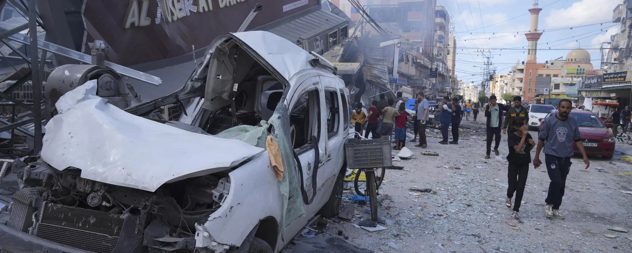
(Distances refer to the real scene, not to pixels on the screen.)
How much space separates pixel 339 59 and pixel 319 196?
64.9ft

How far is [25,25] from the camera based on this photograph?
638 cm

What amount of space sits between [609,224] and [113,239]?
21.8 feet

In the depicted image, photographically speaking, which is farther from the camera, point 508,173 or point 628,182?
point 628,182

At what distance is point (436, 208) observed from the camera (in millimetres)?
6492

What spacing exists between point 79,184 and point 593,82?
151ft

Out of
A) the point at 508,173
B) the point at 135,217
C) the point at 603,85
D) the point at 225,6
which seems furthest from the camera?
the point at 603,85

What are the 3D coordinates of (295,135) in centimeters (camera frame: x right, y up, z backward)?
(-21, -9, -409)

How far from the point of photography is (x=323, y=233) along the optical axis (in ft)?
16.4

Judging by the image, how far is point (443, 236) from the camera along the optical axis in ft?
17.3

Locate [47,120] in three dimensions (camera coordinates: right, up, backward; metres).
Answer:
(-3.87, 0.09, -5.93)

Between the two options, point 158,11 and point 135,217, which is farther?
point 158,11

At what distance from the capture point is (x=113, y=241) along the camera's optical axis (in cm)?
250

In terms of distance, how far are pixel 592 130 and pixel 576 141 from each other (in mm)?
7910

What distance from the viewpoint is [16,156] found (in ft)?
23.8

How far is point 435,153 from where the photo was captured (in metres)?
12.3

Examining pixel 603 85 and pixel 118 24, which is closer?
pixel 118 24

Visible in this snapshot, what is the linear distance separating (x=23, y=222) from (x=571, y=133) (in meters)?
6.51

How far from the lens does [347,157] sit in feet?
17.0

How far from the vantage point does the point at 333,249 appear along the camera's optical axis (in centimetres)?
448

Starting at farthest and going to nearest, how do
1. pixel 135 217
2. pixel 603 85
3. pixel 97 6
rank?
pixel 603 85 > pixel 97 6 > pixel 135 217

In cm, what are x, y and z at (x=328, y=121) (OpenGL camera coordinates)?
(15, 6, -472)

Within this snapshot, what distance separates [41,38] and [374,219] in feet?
29.1
